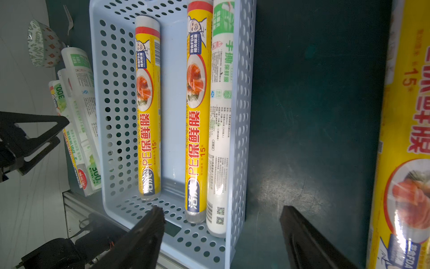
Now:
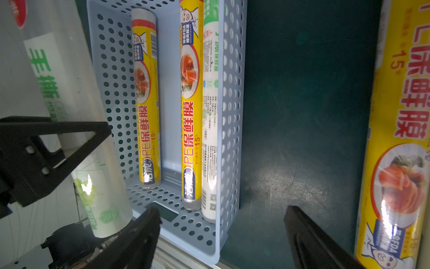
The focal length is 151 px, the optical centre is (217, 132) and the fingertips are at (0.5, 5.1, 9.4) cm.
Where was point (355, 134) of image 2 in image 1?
[364, 147]
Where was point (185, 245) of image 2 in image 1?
[190, 262]
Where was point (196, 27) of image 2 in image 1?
[204, 37]
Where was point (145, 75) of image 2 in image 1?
[148, 83]
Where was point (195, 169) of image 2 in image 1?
[200, 180]
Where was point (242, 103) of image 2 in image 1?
[249, 113]
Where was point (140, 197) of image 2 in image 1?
[139, 210]
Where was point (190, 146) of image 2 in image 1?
[195, 157]
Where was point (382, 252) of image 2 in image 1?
[397, 267]
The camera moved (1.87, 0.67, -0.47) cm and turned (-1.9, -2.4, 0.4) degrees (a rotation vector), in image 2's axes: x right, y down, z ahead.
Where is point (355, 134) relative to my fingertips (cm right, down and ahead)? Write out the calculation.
Match in image 1: (364, 147)
Lens distortion: small
Without the rotation = (364, 147) rotated by (1.9, 2.4, -0.4) degrees = (377, 141)
Parallax in x = 377 - 355 = 22 px
Pixels from centre = 377 - 217 = 160 px
Depth = (focal length * move right - pixels from centre * move ahead) / parallax = (151 * 1.87 - 160 * (-0.47)) / 22 = (282.37 - (-75.2)) / 22 = 357.57 / 22 = 16.3 cm
Right of the camera = (x - centre x) * depth / focal length = (355 - 217) * 16.3 / 151 = 14.9 cm
Down from the camera = (y - centre y) * depth / focal length = (134 - 132) * 16.3 / 151 = 0.2 cm
Offset = (right, down, depth) - fingertips = (14.9, 0.2, 16.3) - (0.5, 5.1, 9.4) = (14.4, -4.9, 6.9) cm
Would closing now pinch that exact spot? no
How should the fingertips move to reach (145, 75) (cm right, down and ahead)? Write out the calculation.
Match in image 1: (148, 83)
Lens distortion: small
Without the rotation = (148, 83) rotated by (1.9, 2.4, -0.4) degrees = (154, 79)
Parallax in x = 154 - 145 = 9 px, too small to triangulate
Depth by eye ≈ 26.6 cm
Right of the camera ≈ -12.6 cm
Down from the camera ≈ -9.2 cm
Offset = (right, down, depth) - fingertips = (-12.6, -9.2, 26.6) - (0.5, 5.1, 9.4) = (-13.1, -14.3, 17.2) cm
Would closing now pinch that exact spot? no
